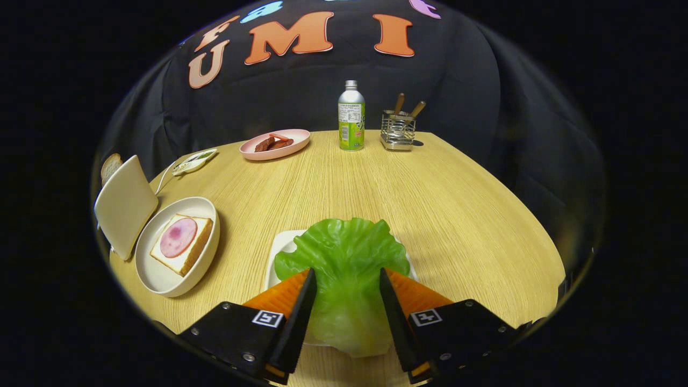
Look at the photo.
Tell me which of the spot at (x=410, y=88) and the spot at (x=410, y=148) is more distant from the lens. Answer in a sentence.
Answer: Of the spot at (x=410, y=88) and the spot at (x=410, y=148), the one sitting further away is the spot at (x=410, y=88).
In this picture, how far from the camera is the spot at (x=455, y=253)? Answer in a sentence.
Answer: The range from the camera to the spot at (x=455, y=253) is 6.6 in.
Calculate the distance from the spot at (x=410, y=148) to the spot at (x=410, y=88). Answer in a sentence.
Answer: The actual distance between the spot at (x=410, y=148) and the spot at (x=410, y=88) is close to 14.6 in.
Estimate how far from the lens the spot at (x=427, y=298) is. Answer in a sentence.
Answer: The camera sees the spot at (x=427, y=298) at a depth of 3.4 in.
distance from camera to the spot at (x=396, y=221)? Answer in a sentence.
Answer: The spot at (x=396, y=221) has a depth from the camera of 8.7 in.
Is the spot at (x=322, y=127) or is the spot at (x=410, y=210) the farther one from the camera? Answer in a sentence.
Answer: Comparing the spot at (x=322, y=127) with the spot at (x=410, y=210), the object at greater depth is the spot at (x=322, y=127).
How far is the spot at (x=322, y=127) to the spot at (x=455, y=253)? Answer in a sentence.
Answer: Measured point to point, the spot at (x=322, y=127) and the spot at (x=455, y=253) are 27.2 in apart.
